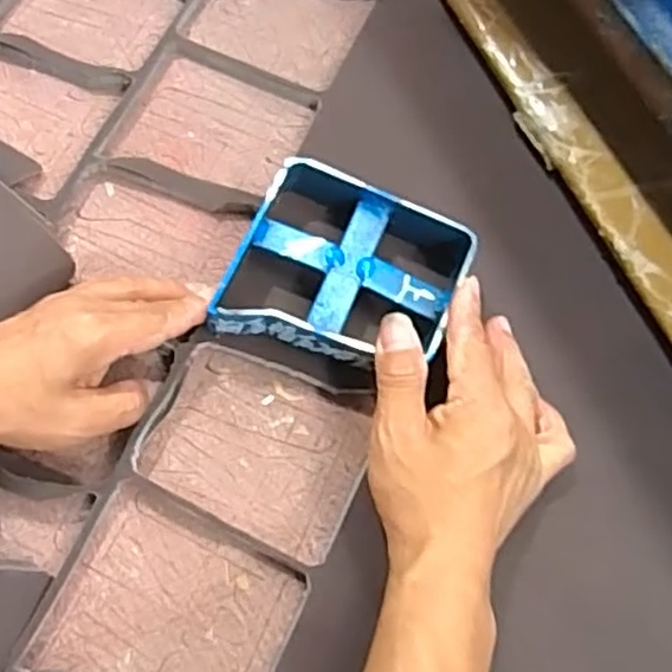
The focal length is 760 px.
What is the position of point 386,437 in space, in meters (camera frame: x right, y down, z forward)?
(0.022, 0.047, 0.369)

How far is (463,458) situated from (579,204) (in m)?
0.20

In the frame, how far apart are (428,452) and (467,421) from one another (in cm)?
2.3

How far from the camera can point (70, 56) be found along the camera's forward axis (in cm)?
47.5

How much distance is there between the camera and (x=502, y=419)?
0.37 m

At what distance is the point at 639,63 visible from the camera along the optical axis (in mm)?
421

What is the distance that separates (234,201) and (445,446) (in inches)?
7.71

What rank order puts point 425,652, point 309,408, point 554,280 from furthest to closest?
point 554,280
point 309,408
point 425,652

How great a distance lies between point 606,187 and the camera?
1.560 ft

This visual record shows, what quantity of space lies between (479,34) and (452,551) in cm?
33.3

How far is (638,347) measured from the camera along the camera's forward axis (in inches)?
18.46

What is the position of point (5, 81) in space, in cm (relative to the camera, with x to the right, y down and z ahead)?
(-21.7, -16.9, 46.5)

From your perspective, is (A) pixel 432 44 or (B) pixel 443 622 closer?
(B) pixel 443 622

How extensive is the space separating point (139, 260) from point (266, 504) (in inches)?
6.26

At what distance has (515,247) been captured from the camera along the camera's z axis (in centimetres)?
50.0

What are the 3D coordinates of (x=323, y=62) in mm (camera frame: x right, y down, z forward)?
(-10, -187, 515)

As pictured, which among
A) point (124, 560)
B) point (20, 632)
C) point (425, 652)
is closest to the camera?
point (425, 652)

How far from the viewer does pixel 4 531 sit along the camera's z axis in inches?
14.71

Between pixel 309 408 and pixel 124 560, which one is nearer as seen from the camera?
pixel 124 560

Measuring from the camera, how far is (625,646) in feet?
1.35

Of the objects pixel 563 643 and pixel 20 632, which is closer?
pixel 20 632

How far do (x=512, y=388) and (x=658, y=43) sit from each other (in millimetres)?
188

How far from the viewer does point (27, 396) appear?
340 millimetres
